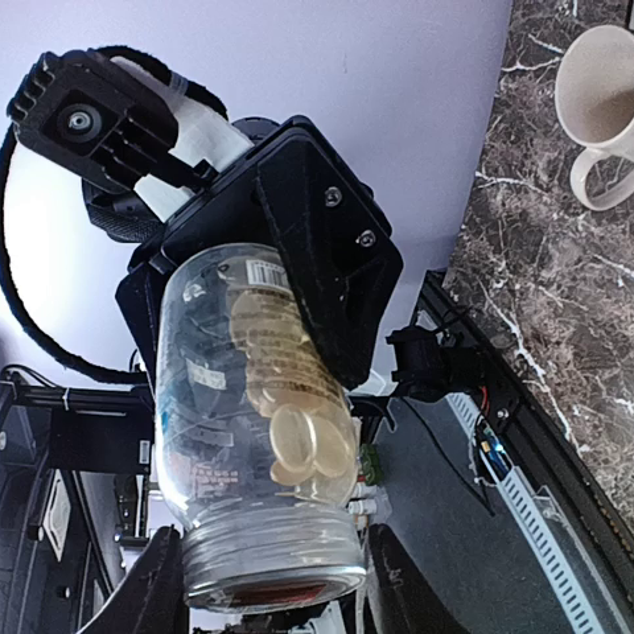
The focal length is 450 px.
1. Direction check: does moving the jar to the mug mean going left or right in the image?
right
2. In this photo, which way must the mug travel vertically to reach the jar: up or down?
down
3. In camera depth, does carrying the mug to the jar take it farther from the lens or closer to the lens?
closer
